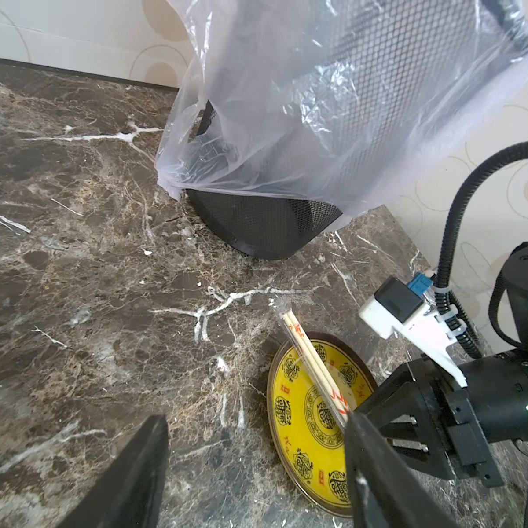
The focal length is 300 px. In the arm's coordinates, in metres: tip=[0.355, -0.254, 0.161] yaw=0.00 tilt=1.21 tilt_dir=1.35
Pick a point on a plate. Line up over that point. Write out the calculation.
Plate: at (298, 434)
Spot straight below the gripper: (143, 476)
Gap right in the image ≈ 0.128 m
Gap up in the image ≈ 0.034 m
Image right, in the arm's axes = (cos(yaw), sin(yaw)) = (cos(0.00), sin(0.00)) = (1.000, 0.000)
Image up, in the arm's axes = (-sin(yaw), cos(yaw)) = (0.000, 1.000)
Move = gap right · image right + gap up · image up = 0.128 · (1.000, 0.000) + 0.034 · (0.000, 1.000) = (0.128, 0.034) m
New position = tip + move = (0.355, -0.254) + (0.128, 0.034) = (0.483, -0.220) m
Distance to move = √(0.128² + 0.034²) = 0.132 m
Lined up to begin with (within 0.02 m)? 0.132 ≥ 0.02, so no
